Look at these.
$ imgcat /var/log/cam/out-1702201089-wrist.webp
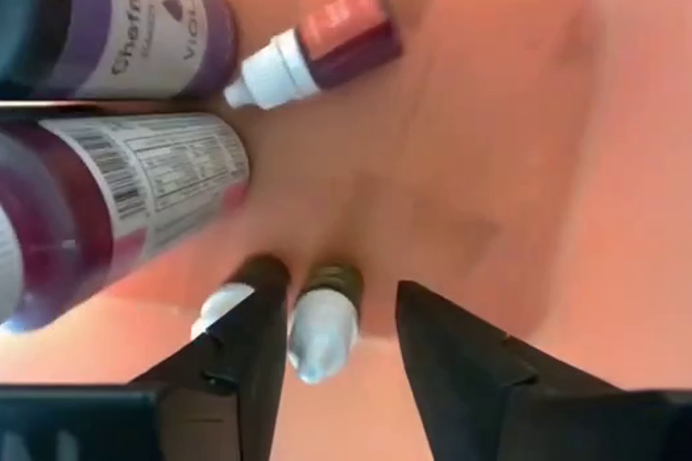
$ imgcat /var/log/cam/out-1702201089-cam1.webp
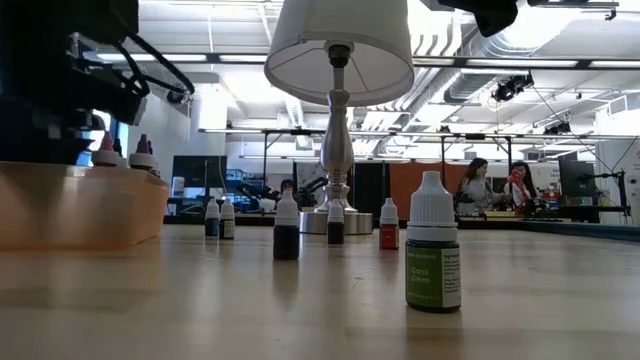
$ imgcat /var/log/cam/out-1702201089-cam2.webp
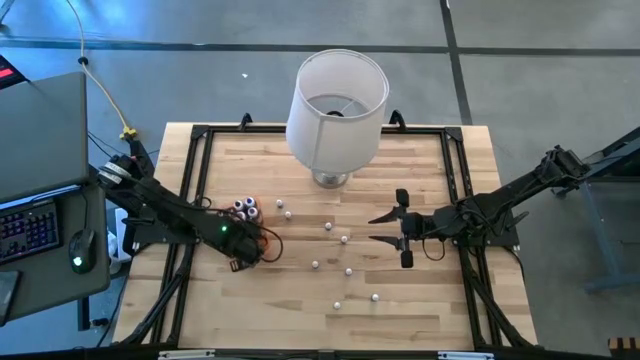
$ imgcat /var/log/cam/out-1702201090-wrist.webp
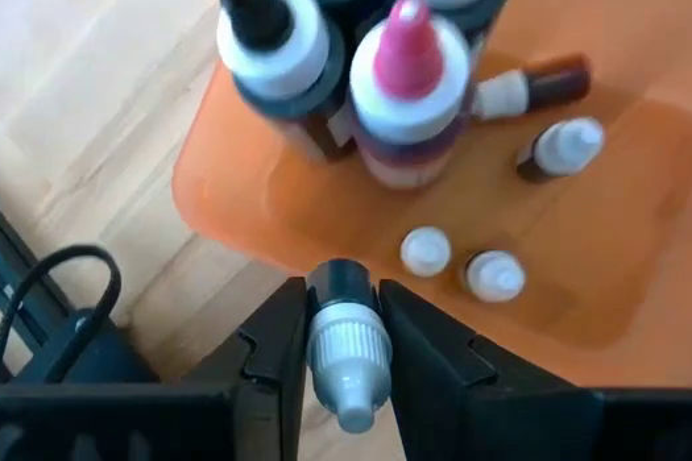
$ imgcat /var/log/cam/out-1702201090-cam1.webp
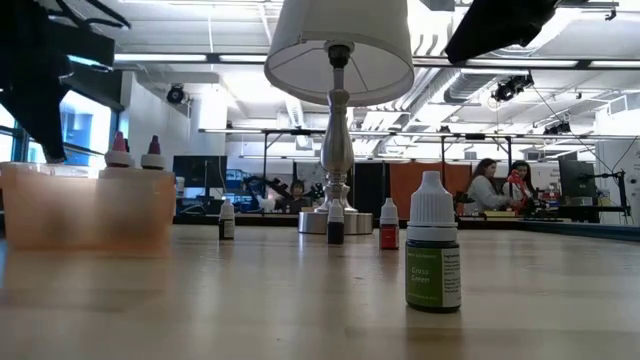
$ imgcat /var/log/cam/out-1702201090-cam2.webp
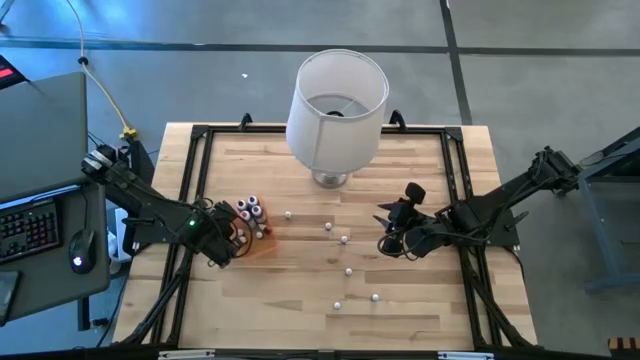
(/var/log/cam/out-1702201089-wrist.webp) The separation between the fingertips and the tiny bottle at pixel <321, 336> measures 0.012 meters.
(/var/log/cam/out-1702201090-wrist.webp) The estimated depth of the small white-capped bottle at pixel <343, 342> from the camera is 0.079 meters.
